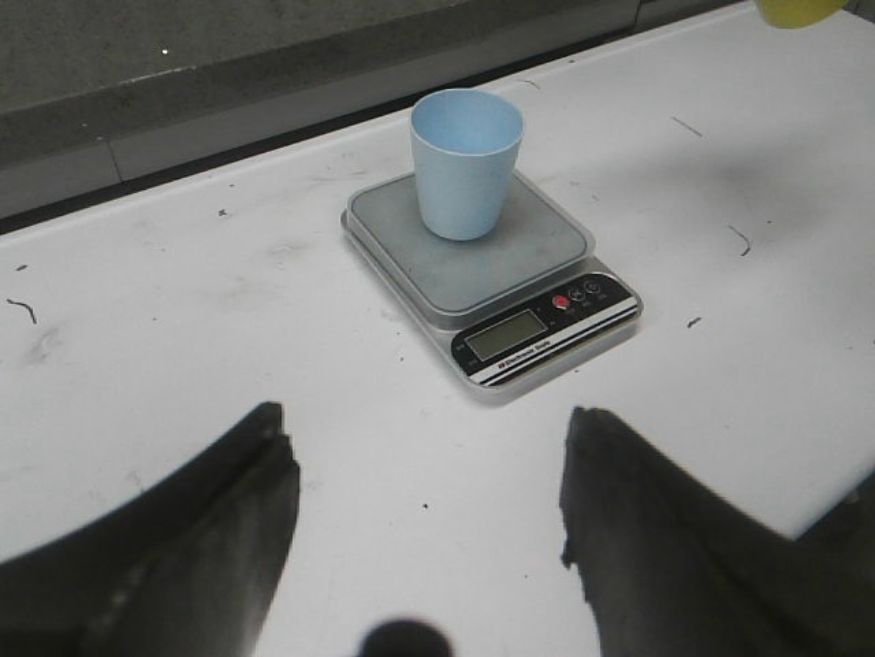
Operator: What's the span of the cup at (466, 130) along its longest direction? In inches, please.
Robot: 4.0 in
Operator: Let's figure out how wide the cup at (466, 130) is. In inches, please.
Robot: 2.5 in
